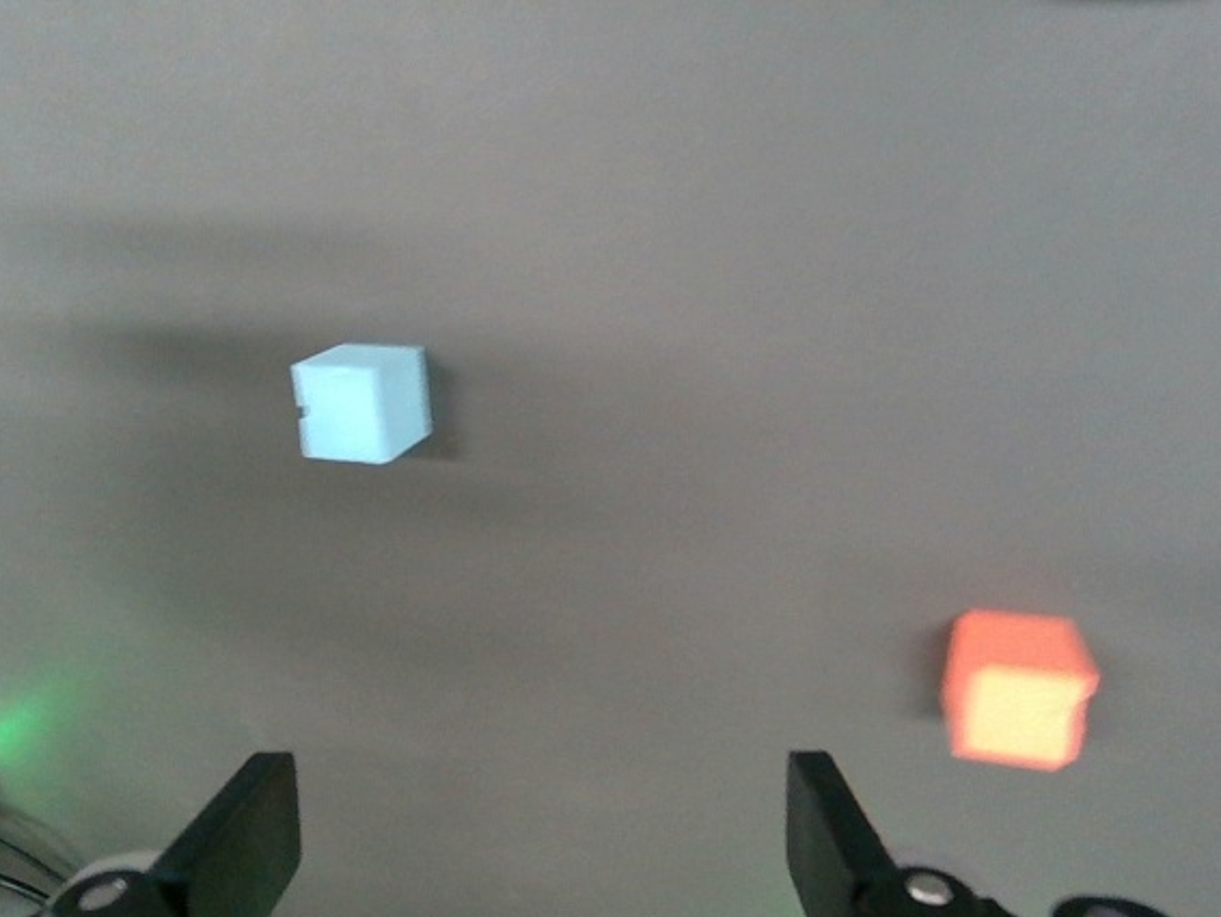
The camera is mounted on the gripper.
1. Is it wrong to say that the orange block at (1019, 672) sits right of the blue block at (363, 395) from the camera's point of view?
no
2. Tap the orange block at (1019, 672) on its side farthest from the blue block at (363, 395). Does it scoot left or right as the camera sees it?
left
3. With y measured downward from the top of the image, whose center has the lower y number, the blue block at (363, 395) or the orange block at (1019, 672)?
the blue block
